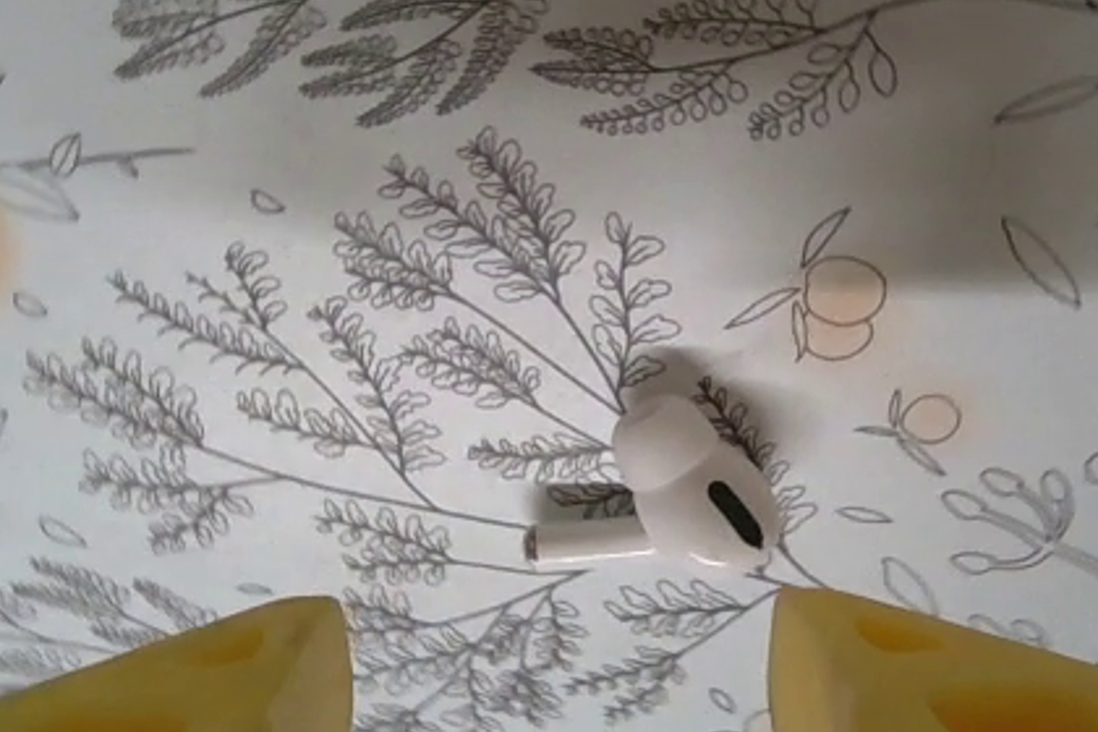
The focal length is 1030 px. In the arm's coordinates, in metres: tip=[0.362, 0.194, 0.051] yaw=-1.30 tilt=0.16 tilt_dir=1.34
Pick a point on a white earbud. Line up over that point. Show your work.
White earbud: pixel (707, 511)
Where the gripper would land: (598, 425)
Offset right in the image ≈ 0.013 m
Offset up in the image ≈ -0.004 m
Image right, in the arm's axes = (cos(yaw), sin(yaw)) = (cos(-1.30), sin(-1.30)) = (0.267, -0.964)
Image up, in the arm's axes = (-sin(yaw), cos(yaw)) = (0.964, 0.267)
Move = offset right · image right + offset up · image up = 0.013 · (0.267, -0.964) + (-0.004) · (0.964, 0.267) = (0.000, -0.014) m
Goal = tip + move = (0.362, 0.194) + (0.000, -0.014) = (0.362, 0.180) m
Distance to move = √(0.000² + (-0.014)²) = 0.014 m
Lined up already (within 0.02 m)? 0.014 < 0.02, so yes
